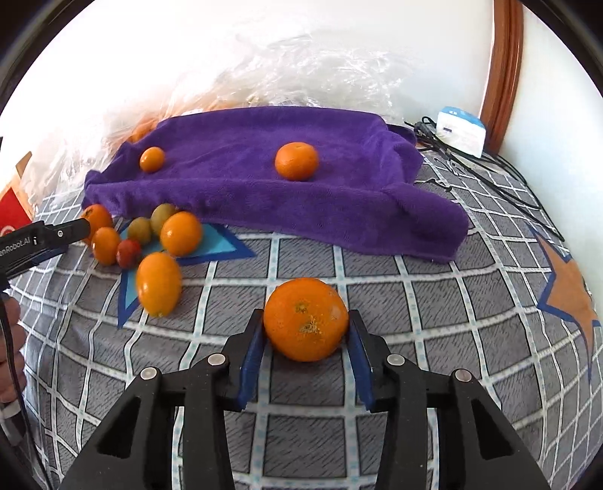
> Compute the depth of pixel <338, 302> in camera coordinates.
about 10.6 centimeters
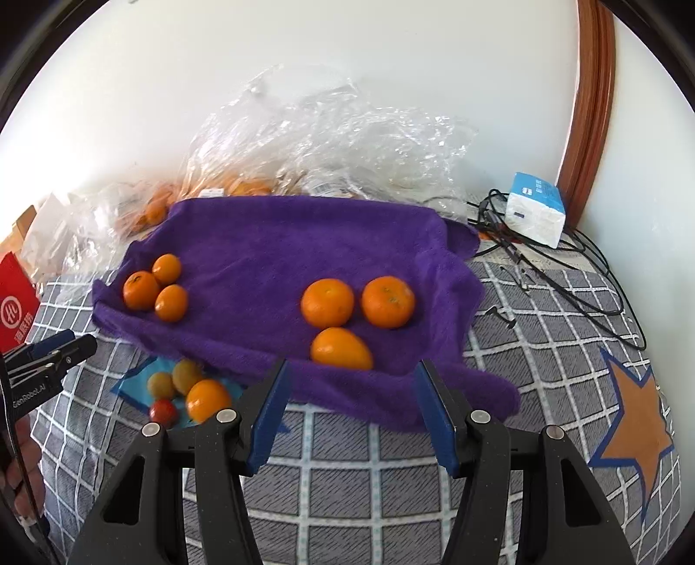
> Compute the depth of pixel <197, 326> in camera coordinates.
about 20.8 centimeters
